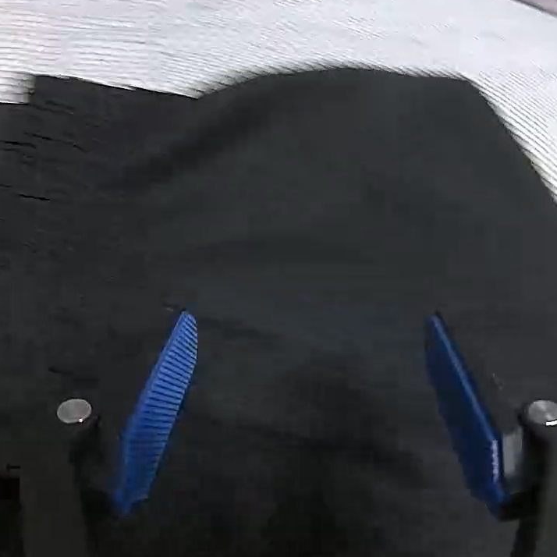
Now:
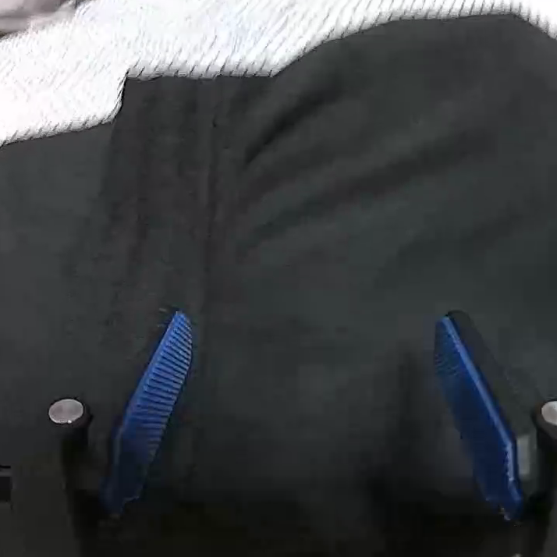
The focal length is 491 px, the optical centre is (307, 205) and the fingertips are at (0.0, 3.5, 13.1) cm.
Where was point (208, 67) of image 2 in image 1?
[125, 72]
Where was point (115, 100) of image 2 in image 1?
[25, 85]
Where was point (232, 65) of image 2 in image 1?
[145, 68]
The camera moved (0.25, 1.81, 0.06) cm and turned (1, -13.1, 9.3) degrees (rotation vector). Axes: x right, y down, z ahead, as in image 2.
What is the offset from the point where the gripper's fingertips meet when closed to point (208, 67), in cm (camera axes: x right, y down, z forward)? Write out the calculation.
In image 1: (125, 72)
Lens distortion: too large to triangulate
Estimated depth ≈ 34.0 cm
Right of the camera ≈ -7.1 cm
Down from the camera ≈ -9.9 cm
Offset = (right, down, depth) − fingertips = (-7.1, -9.9, 34.0) − (0.0, 3.5, 13.1) = (-7.1, -13.4, 20.9) cm
Is that point where the fingertips would close? no
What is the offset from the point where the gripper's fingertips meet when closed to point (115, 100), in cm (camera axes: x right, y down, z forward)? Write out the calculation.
In image 1: (25, 85)
Lens distortion: too large to triangulate
Estimated depth ≈ 31.8 cm
Right of the camera ≈ -13.3 cm
Down from the camera ≈ -7.3 cm
Offset = (right, down, depth) − fingertips = (-13.3, -7.3, 31.8) − (0.0, 3.5, 13.1) = (-13.3, -10.8, 18.7) cm
Is that point where the fingertips would close? no
